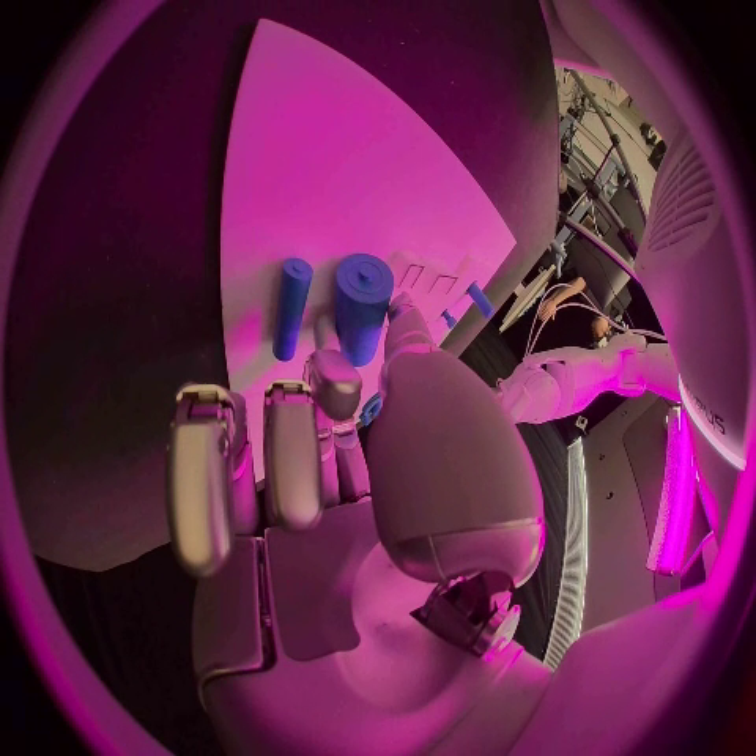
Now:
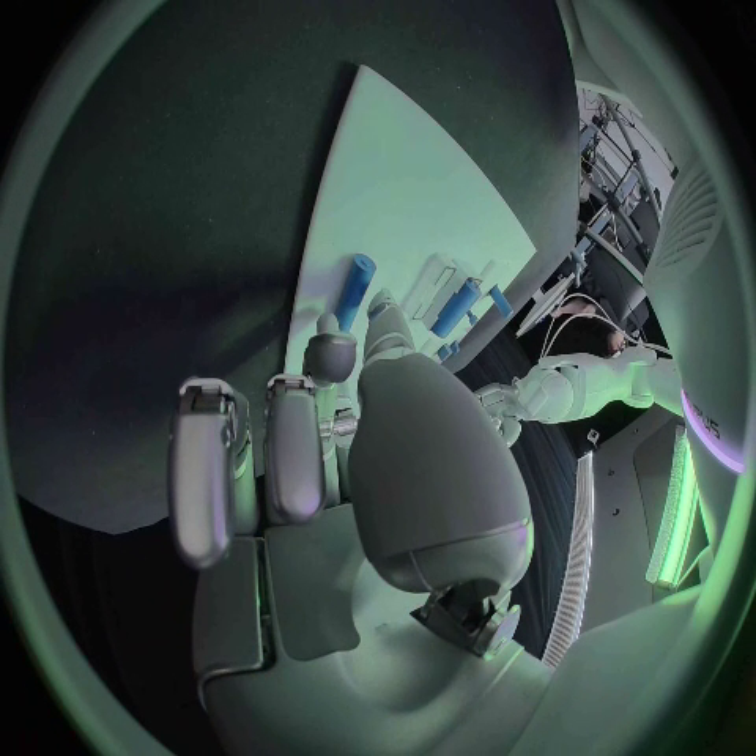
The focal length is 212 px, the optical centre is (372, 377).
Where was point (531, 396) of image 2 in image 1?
[515, 398]
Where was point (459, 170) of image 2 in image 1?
[417, 144]
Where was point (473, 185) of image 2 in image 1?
[437, 163]
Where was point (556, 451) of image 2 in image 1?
[546, 442]
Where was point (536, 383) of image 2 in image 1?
[520, 385]
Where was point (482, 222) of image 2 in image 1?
[453, 210]
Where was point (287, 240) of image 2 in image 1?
[202, 253]
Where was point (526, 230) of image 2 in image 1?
[505, 220]
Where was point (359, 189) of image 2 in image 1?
[281, 176]
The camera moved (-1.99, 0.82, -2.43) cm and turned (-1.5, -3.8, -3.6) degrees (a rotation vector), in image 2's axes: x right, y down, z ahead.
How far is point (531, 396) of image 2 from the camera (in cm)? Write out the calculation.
In image 1: (515, 398)
Lens distortion: too large to triangulate
Depth by eye ≈ 34.8 cm
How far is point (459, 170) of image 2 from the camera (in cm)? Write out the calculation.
In image 1: (417, 144)
Lens distortion: too large to triangulate
Depth by eye ≈ 10.1 cm
